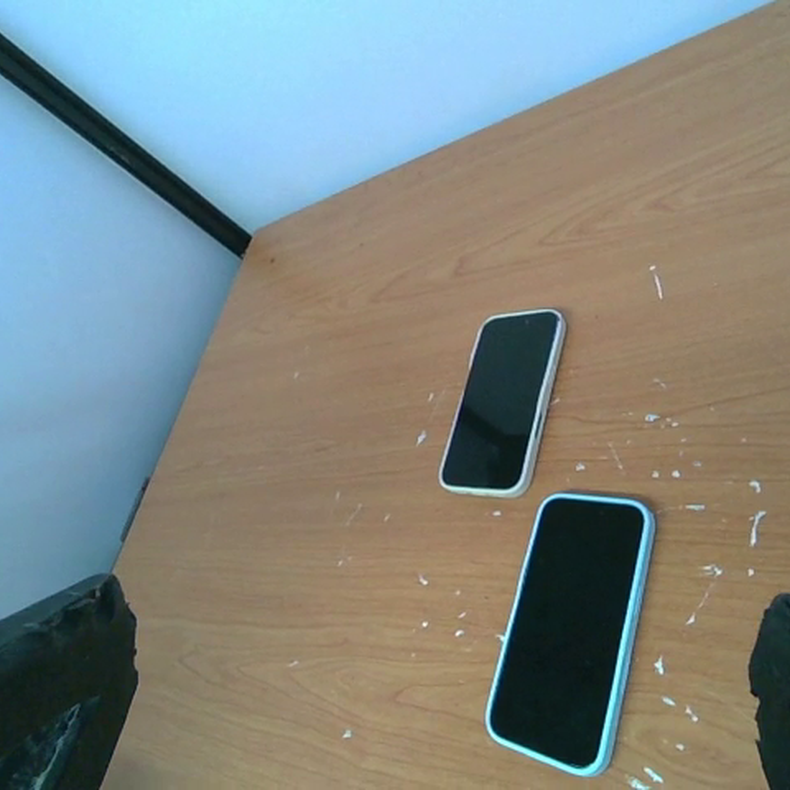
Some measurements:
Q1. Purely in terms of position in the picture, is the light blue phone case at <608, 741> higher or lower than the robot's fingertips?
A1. Lower.

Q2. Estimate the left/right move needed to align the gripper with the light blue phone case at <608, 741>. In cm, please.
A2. Right 8.4 centimetres.

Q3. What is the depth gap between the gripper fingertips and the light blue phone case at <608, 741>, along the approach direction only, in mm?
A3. Approximately 139 millimetres.

